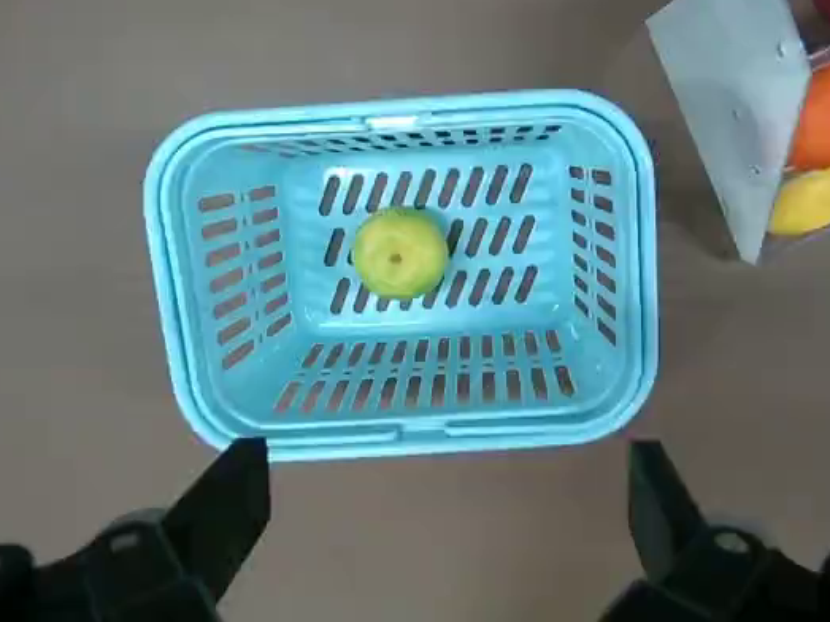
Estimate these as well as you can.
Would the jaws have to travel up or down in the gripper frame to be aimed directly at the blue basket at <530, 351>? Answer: It's down.
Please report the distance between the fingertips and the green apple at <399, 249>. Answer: It measures 35.9 cm.
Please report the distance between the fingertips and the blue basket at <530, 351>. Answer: It measures 37.6 cm.
